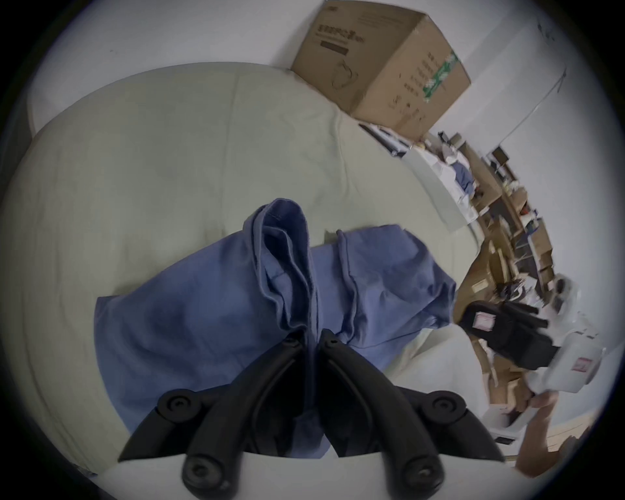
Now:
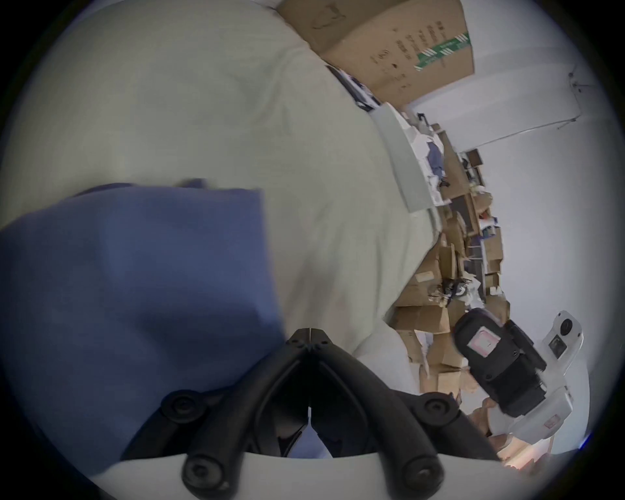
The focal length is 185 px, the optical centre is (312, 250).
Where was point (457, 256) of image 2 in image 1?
[507, 259]
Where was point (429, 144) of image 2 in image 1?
[454, 165]
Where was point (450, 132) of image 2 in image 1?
[471, 139]
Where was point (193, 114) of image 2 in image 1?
[313, 199]
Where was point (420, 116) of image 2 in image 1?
[441, 136]
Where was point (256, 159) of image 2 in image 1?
[355, 223]
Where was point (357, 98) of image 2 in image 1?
[390, 148]
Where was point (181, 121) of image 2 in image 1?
[310, 205]
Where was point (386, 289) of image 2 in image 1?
hidden
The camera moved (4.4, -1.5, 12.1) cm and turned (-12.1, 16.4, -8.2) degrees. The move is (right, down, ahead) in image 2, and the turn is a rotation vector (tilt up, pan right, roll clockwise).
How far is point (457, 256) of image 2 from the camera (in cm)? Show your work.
Same point in image 1: (507, 259)
Lens distortion: too large to triangulate
Estimated depth ≈ 105.8 cm
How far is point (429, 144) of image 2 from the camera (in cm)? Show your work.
Same point in image 1: (454, 165)
Lens distortion: too large to triangulate
Estimated depth ≈ 60.9 cm
